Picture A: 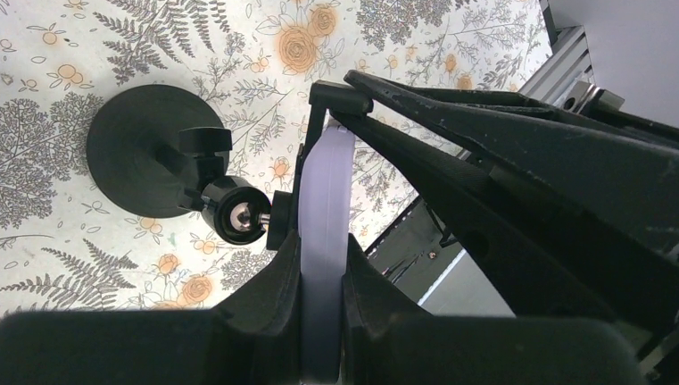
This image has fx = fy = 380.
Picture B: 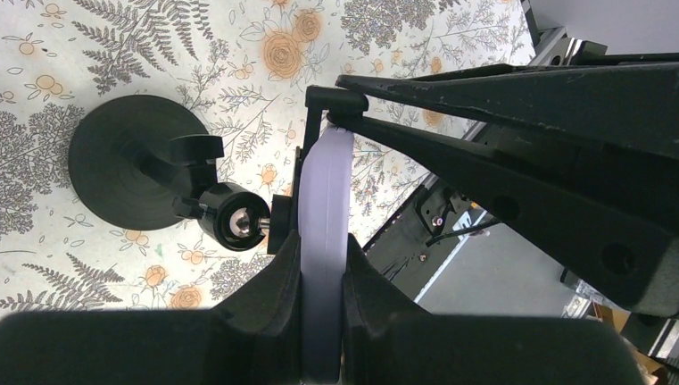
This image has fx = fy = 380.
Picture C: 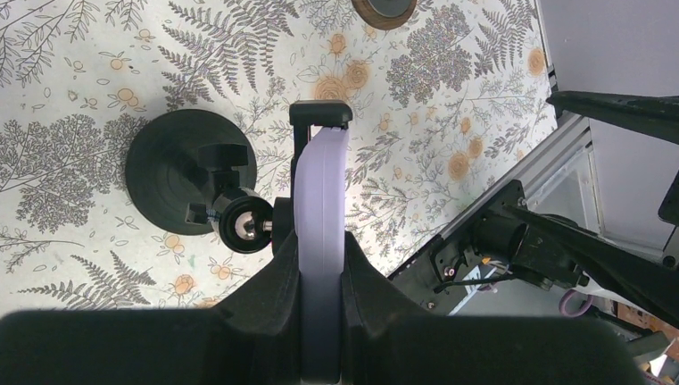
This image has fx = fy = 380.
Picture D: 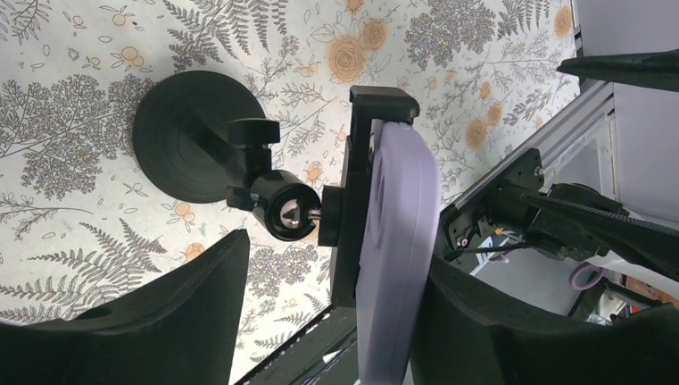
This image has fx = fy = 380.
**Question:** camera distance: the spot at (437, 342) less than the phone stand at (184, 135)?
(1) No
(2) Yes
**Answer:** (2)

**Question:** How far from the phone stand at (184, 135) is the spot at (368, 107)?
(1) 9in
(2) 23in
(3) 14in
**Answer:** (1)

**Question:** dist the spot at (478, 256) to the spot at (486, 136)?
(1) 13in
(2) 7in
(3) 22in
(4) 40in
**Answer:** (2)

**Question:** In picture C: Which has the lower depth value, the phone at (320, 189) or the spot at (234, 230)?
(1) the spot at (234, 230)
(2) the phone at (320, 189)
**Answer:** (2)

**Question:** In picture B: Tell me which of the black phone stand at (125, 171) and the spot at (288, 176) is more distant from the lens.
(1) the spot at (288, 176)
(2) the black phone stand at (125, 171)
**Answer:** (1)

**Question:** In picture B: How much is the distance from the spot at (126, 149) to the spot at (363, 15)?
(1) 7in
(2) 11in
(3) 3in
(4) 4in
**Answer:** (2)

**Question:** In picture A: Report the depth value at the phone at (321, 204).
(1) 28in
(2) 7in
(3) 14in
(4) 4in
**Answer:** (4)

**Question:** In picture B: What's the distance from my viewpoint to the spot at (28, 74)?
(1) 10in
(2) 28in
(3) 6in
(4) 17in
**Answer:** (1)

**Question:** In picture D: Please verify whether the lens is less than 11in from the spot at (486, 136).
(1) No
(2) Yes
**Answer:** (1)

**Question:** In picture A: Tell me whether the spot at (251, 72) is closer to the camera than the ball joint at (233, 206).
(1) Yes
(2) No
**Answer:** (2)

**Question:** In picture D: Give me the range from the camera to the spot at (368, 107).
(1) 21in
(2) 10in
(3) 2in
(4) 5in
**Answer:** (4)

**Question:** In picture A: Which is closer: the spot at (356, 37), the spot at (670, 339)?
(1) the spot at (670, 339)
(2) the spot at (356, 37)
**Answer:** (1)

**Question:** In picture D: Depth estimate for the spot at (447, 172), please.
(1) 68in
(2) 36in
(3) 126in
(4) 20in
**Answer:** (4)

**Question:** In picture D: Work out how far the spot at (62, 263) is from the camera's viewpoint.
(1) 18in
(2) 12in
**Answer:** (2)

